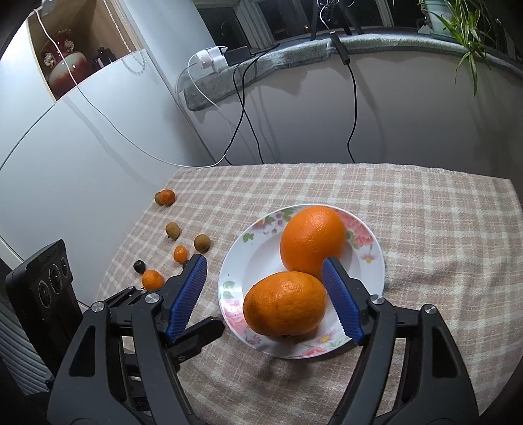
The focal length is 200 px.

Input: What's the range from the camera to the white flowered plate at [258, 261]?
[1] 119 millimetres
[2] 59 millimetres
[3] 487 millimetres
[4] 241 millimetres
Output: 4
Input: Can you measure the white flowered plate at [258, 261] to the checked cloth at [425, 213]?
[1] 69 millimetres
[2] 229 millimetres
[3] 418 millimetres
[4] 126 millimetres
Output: 2
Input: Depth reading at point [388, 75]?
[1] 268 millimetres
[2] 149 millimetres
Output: 1
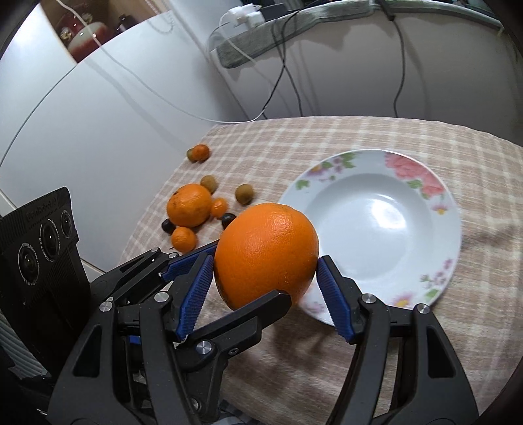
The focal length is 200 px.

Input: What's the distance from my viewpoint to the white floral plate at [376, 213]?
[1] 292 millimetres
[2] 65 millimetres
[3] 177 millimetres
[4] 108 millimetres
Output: 3
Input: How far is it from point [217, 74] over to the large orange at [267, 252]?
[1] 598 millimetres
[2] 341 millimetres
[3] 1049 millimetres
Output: 1
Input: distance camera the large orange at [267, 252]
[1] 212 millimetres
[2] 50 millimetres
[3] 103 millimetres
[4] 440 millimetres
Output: 3
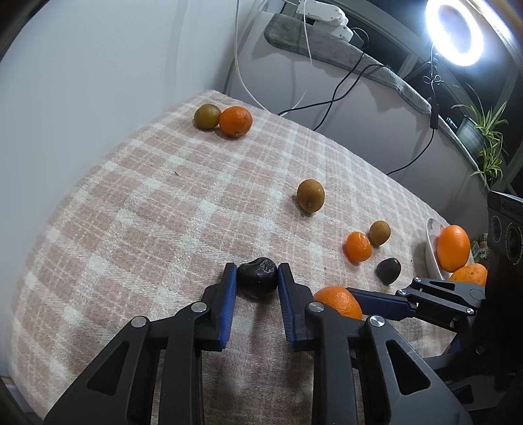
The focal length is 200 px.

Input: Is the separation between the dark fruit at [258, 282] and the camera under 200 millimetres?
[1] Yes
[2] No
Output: 1
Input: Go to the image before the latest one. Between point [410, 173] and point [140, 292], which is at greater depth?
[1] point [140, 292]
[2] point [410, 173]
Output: 2
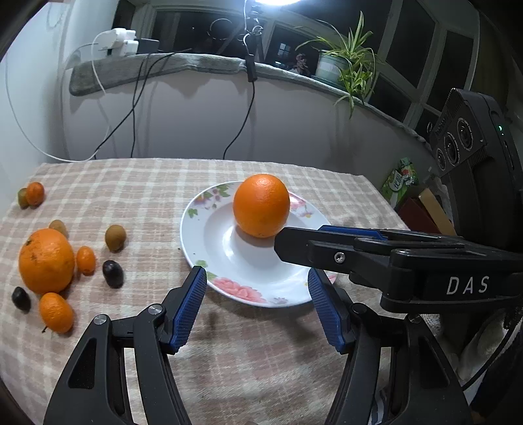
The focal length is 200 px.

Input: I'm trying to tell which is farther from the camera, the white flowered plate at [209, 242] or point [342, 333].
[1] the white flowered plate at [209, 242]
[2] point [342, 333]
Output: 1
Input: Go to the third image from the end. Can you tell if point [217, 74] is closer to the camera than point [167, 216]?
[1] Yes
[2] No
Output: 2
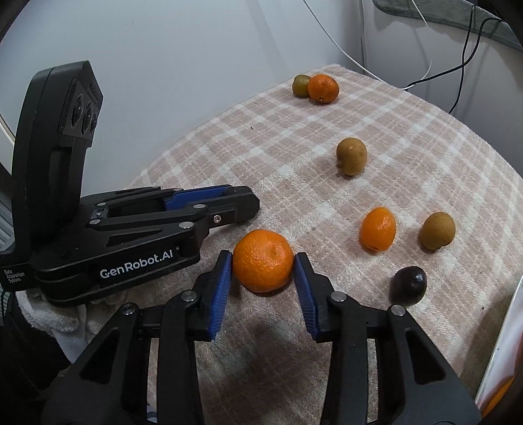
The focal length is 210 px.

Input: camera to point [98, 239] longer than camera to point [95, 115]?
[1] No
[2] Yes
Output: 1
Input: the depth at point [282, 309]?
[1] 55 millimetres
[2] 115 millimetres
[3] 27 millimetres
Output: 2
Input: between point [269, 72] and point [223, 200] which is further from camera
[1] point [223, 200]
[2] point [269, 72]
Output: 2
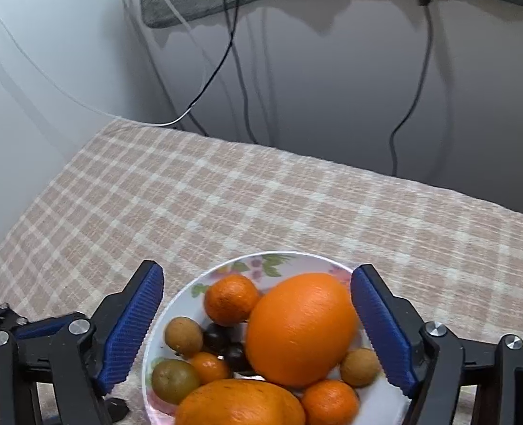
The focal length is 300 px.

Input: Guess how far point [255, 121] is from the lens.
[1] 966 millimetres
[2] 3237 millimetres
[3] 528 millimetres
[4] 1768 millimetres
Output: 3
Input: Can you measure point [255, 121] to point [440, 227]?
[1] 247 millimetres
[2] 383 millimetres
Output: 2
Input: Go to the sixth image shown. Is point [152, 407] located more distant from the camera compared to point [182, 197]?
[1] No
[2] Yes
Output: 1
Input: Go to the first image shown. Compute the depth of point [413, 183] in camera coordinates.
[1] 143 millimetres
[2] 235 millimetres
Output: 2
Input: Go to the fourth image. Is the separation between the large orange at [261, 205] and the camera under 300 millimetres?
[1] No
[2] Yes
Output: 2
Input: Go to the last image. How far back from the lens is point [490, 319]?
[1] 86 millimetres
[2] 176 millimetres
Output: 2
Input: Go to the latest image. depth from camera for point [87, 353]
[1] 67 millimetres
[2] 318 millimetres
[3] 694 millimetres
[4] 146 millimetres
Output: 1
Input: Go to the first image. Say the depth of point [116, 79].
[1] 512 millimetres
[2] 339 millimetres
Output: 2
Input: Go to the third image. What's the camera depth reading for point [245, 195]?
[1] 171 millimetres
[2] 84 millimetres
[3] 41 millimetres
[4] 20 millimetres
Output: 1
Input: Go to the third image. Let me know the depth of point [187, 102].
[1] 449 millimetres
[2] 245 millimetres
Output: 2
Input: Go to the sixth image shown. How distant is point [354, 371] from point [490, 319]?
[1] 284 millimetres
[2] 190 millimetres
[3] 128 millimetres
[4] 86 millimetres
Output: 3
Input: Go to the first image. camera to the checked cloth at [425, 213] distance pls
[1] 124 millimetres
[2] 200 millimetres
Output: 2
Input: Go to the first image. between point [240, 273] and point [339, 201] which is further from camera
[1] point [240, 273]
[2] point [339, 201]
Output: 2
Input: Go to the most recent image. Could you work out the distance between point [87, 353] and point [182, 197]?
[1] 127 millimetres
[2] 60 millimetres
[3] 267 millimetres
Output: 3
